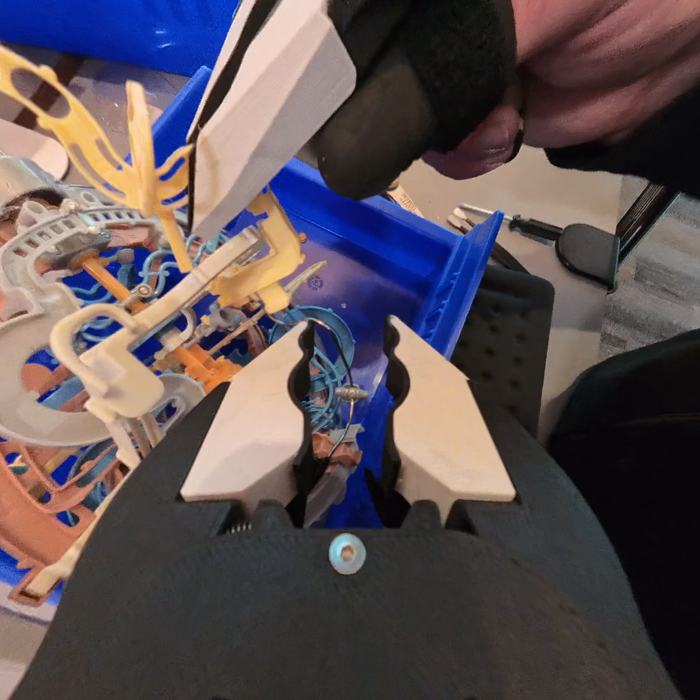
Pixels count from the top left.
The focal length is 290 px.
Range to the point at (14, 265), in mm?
93 millimeters.

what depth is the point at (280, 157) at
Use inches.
3.2 inches.

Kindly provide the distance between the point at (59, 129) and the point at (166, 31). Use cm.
31.4 centimeters.

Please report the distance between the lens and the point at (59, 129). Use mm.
72 millimeters.

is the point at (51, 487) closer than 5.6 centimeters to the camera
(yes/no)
No.

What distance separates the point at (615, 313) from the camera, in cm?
145.1 centimeters.

